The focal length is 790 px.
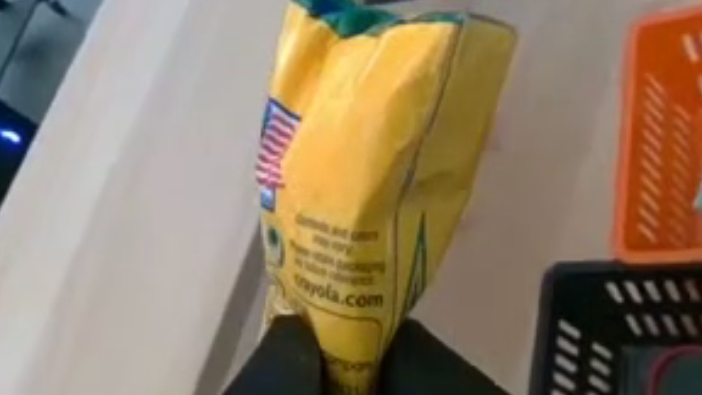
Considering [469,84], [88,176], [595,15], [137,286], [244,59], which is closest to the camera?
[469,84]

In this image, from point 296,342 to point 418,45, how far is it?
1.48 inches

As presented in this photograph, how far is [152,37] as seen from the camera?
39.5 centimetres

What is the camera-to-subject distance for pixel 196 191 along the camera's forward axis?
31.5 cm

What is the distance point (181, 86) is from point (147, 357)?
0.13 meters

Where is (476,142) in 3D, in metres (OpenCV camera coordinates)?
(0.014, -0.006, 0.093)

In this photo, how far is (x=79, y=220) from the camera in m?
0.35

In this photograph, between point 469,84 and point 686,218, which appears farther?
point 686,218

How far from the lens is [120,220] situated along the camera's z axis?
0.34 m

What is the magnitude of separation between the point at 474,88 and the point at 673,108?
0.30 m

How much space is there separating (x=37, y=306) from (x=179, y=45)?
0.14 meters

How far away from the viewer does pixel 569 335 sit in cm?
31.2

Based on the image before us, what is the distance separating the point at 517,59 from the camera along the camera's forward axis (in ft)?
1.48

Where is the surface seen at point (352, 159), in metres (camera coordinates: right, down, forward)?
(0.000, -0.004, 0.086)

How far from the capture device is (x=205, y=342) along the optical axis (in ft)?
0.89

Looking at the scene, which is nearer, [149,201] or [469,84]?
[469,84]

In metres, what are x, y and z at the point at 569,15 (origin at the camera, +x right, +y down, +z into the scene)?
(0.117, -0.099, 0.446)

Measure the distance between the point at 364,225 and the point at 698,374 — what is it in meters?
0.27

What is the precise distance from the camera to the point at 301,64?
3.67 inches

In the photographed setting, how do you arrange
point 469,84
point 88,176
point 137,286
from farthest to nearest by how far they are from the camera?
point 88,176 > point 137,286 > point 469,84

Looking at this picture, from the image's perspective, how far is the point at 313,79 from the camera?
0.09 m

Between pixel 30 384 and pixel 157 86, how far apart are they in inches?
5.78

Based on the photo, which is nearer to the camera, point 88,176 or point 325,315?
point 325,315
